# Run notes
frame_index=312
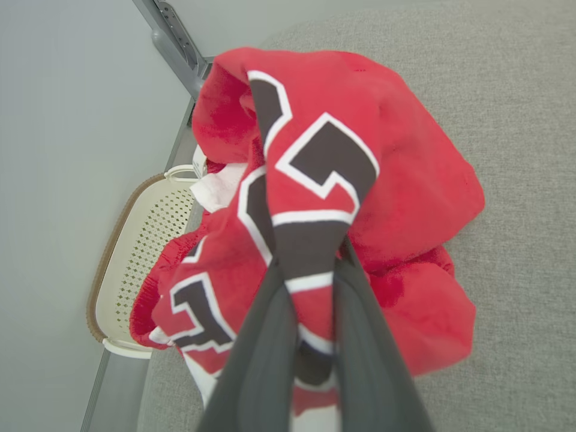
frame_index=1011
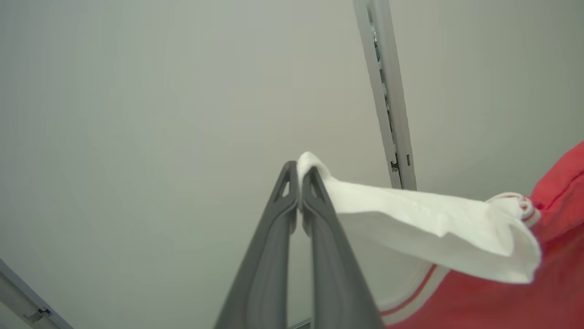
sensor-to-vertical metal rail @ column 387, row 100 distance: 55.4 centimetres
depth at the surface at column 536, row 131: 64.5 centimetres
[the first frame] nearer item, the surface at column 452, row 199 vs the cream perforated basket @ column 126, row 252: the surface at column 452, row 199
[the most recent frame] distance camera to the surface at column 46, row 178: 47.1 centimetres
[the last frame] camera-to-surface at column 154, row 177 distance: 51.2 centimetres
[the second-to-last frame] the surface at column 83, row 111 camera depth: 46.6 centimetres
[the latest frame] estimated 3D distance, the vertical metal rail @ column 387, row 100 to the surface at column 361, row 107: 7.2 centimetres
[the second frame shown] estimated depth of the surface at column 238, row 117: 50.9 centimetres
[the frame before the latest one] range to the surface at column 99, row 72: 48.8 centimetres
